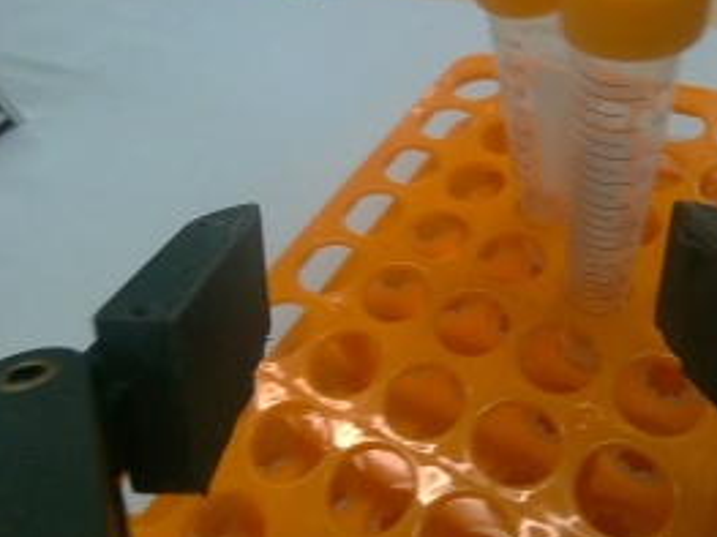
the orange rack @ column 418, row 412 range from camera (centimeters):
13.3
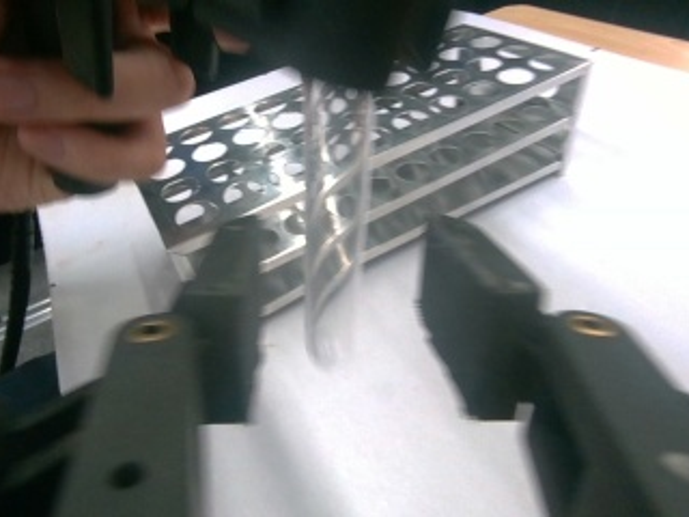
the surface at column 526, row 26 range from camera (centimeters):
52.8
